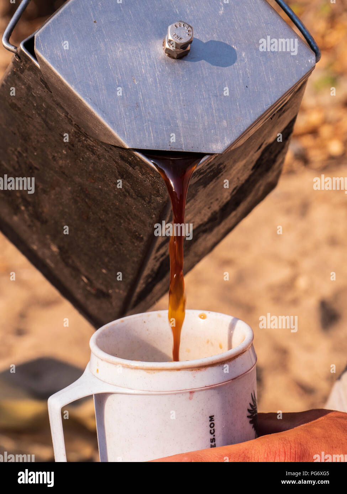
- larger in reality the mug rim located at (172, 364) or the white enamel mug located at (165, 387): the white enamel mug
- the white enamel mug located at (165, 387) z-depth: 14.5 inches
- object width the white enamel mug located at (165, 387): 2.9 inches
